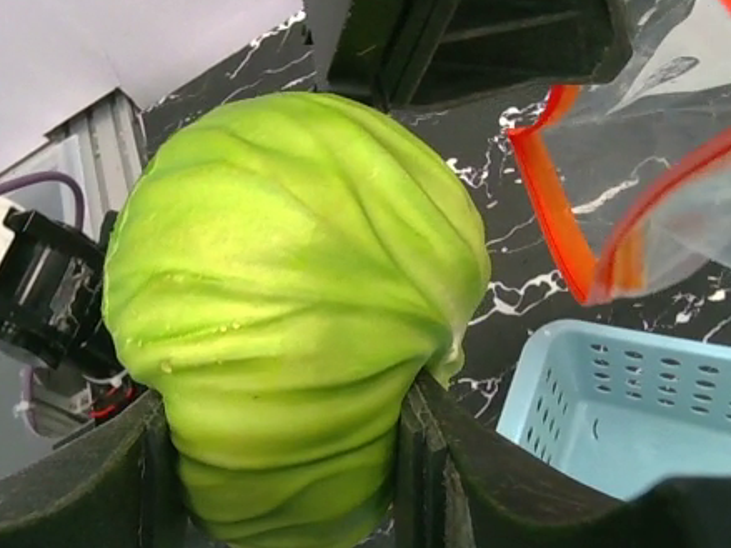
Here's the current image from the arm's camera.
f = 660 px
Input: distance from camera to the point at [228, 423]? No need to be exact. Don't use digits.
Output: one hundred five millimetres
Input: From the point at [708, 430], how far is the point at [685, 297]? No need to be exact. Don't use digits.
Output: seventy-eight millimetres
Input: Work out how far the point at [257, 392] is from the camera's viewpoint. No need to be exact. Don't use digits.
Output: one hundred four millimetres
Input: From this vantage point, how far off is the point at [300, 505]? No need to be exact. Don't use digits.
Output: one hundred fourteen millimetres
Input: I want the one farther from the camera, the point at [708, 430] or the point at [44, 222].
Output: the point at [44, 222]
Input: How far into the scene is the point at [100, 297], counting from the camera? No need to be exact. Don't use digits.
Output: four hundred fourteen millimetres
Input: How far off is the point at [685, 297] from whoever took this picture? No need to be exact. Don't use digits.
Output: three hundred sixty-nine millimetres
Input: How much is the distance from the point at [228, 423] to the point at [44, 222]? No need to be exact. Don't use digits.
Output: three hundred twenty-eight millimetres
